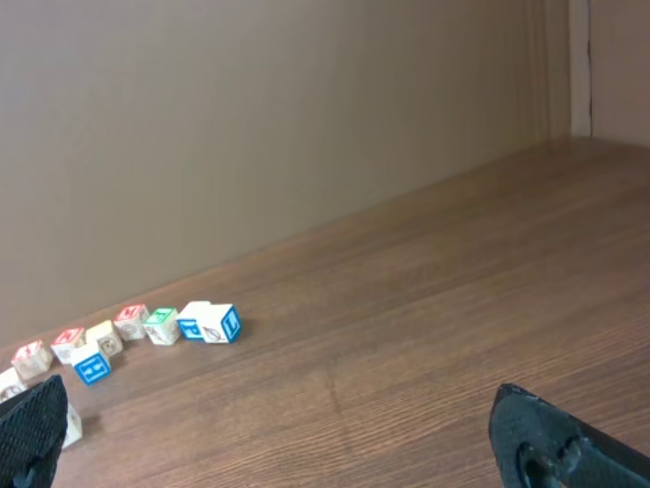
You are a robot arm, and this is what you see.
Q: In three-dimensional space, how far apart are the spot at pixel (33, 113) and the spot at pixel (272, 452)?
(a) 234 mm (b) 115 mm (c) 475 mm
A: (c) 475 mm
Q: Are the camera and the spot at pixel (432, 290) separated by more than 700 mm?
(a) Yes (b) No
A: (b) No
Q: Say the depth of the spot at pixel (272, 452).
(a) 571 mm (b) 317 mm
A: (b) 317 mm
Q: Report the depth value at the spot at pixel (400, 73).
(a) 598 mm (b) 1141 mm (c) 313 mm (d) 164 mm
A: (a) 598 mm
